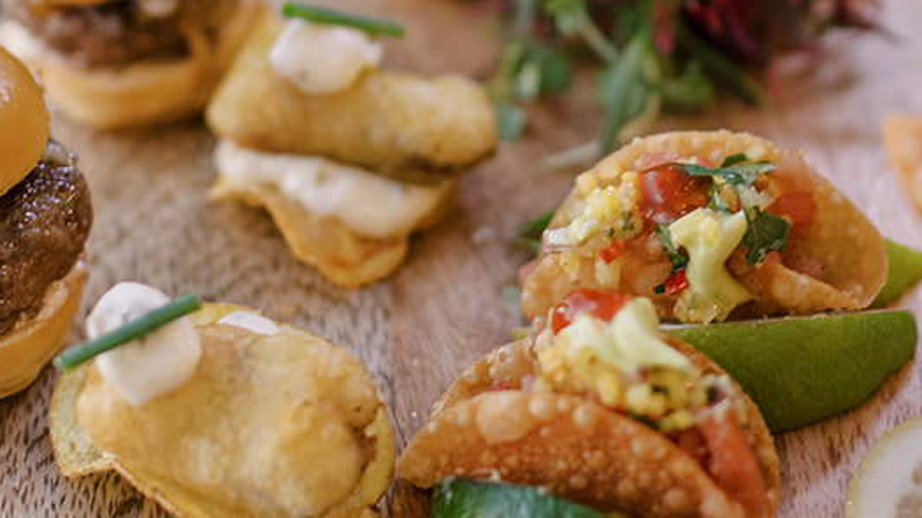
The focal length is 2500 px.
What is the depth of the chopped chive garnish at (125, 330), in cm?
42.7
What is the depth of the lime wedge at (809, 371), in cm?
46.9
